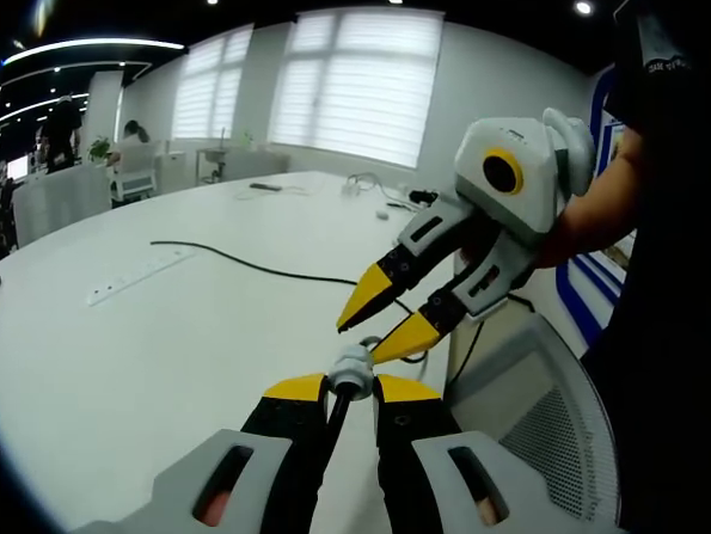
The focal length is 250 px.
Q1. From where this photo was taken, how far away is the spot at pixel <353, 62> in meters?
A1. 2.00 meters.

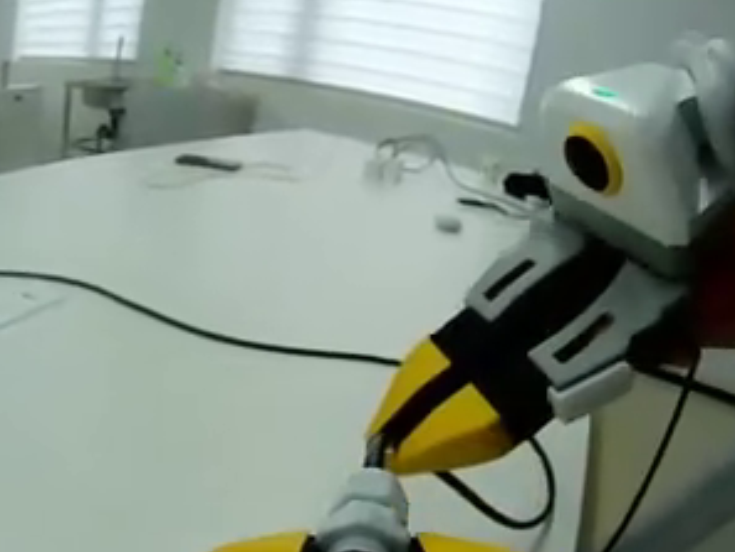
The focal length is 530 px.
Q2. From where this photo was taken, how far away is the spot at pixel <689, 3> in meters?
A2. 1.71 meters.

